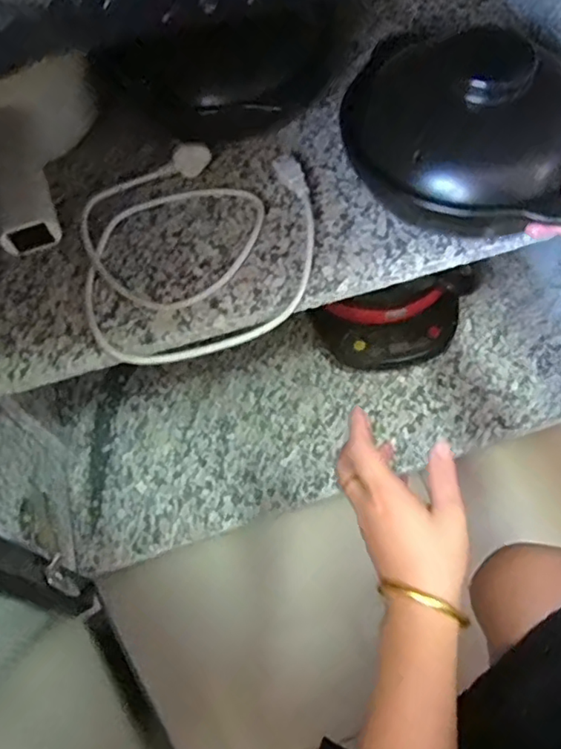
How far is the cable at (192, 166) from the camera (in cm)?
54.2
